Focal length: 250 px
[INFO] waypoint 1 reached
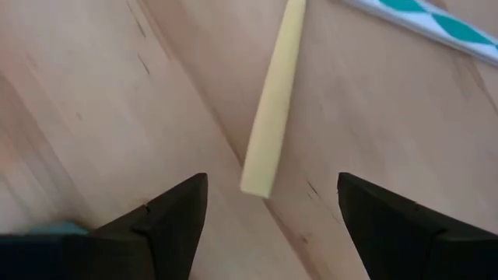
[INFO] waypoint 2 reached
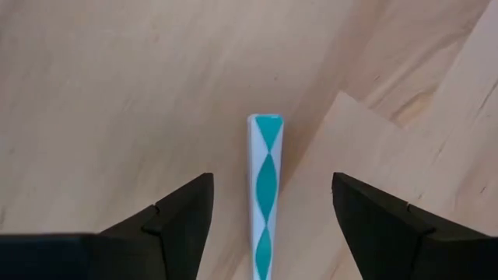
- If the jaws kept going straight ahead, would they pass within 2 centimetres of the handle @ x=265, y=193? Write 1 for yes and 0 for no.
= 1
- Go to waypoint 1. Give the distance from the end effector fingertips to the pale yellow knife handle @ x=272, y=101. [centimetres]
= 5.8
